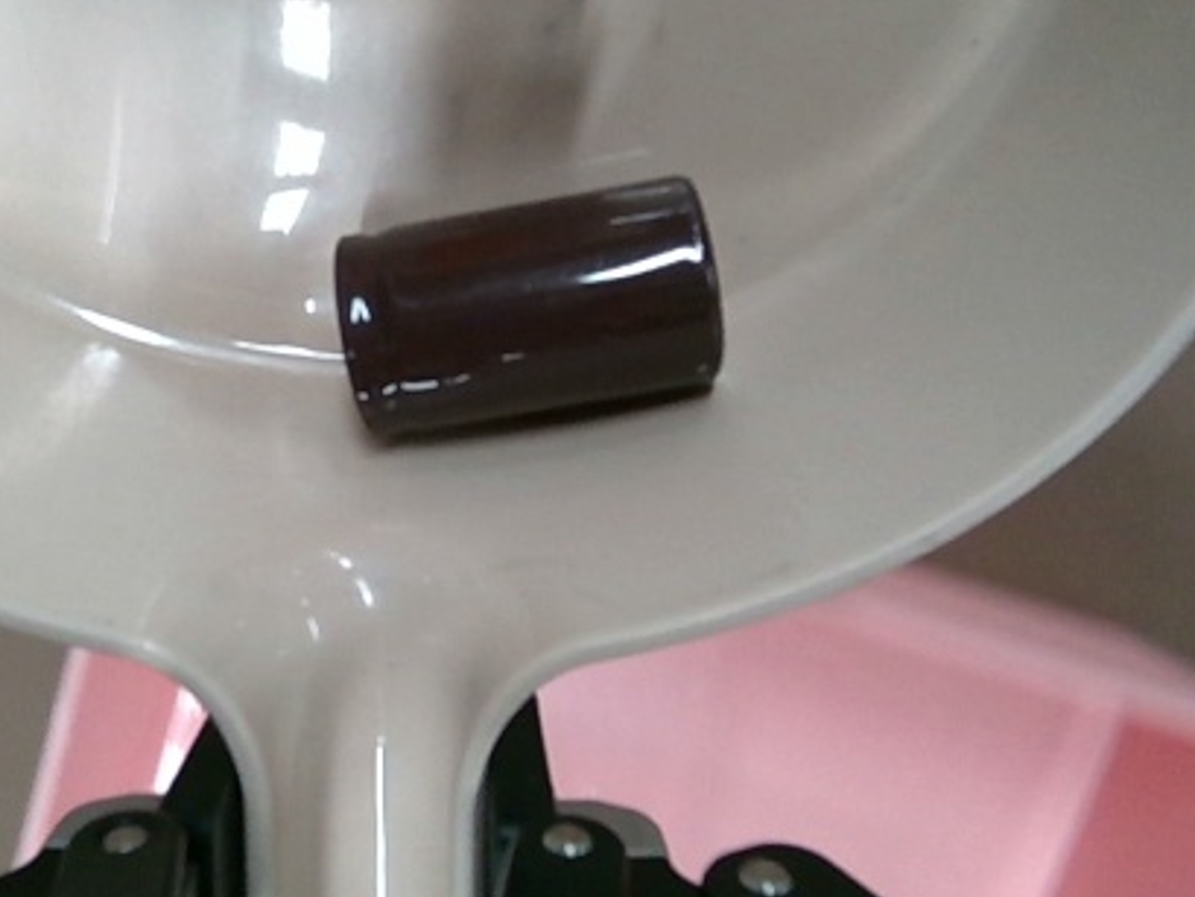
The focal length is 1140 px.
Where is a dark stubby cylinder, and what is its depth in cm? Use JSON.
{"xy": [527, 308], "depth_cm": 16.6}
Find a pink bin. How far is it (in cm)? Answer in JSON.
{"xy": [875, 825], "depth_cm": 38.1}
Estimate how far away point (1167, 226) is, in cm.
14.2
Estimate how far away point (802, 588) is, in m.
0.14
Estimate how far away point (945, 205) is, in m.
0.17
